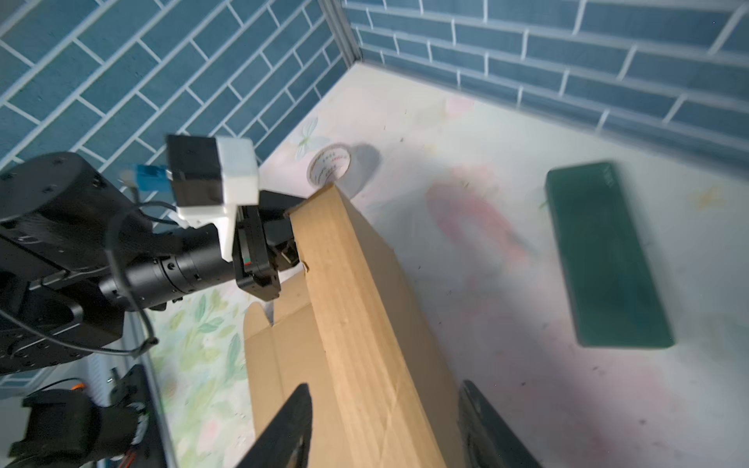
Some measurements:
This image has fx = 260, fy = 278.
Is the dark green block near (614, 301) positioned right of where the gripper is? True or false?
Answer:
true
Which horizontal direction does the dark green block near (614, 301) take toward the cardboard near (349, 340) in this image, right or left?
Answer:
left
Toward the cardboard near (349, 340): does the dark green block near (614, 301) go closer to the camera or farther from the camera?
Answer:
closer
